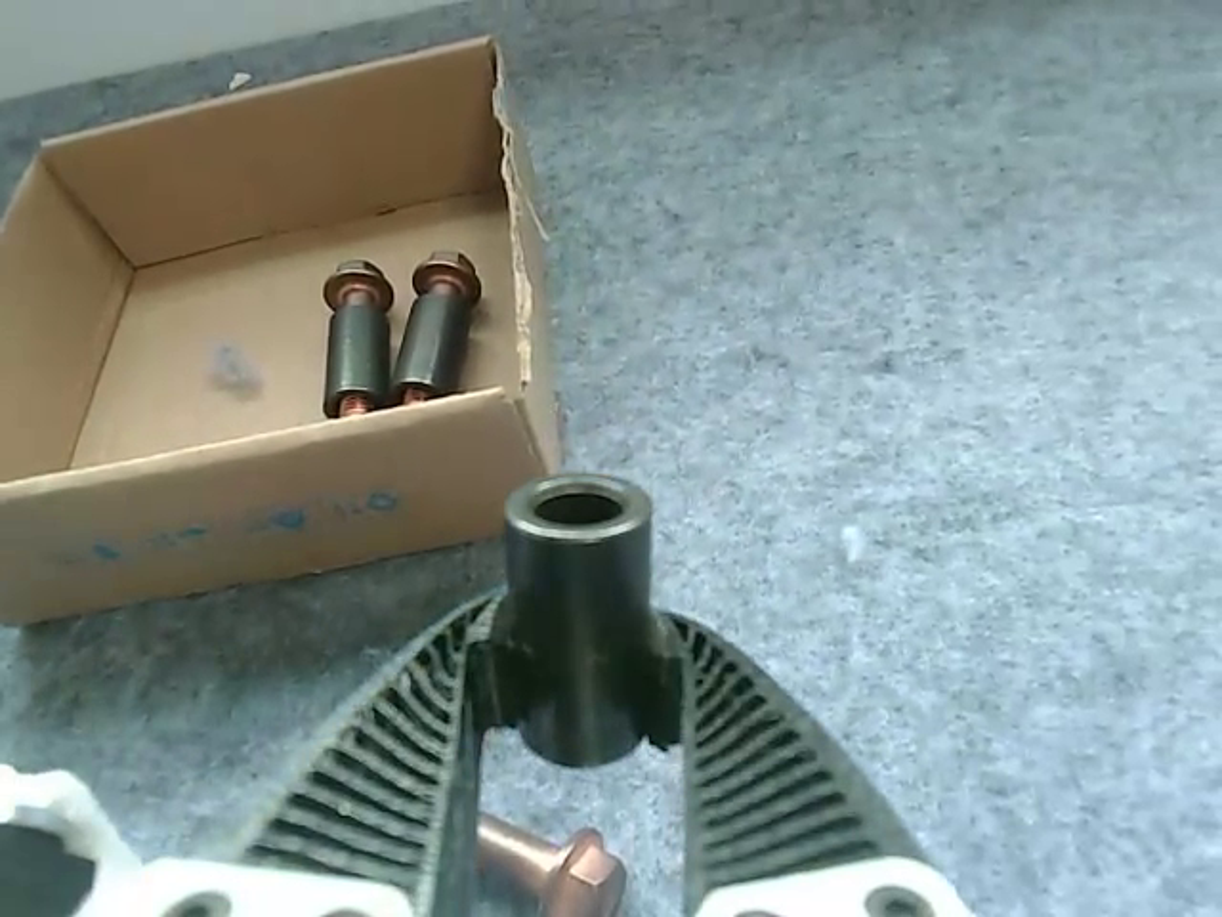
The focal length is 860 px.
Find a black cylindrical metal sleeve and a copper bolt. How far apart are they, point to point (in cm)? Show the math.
Black cylindrical metal sleeve: pixel (358, 339), depth ≈ 24.8 cm
Copper bolt: pixel (575, 879), depth ≈ 15.7 cm
Gap in the image plane ≈ 13.1 cm
Depth gap = 24.8 − 15.7 = 9.1 cm
Distance = √(gap in the image plane² + depth gap²) = √(13.1² + 9.1²) = 16.0 cm
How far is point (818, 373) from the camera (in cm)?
23.5
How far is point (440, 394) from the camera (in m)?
0.236
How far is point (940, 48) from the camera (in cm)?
31.1
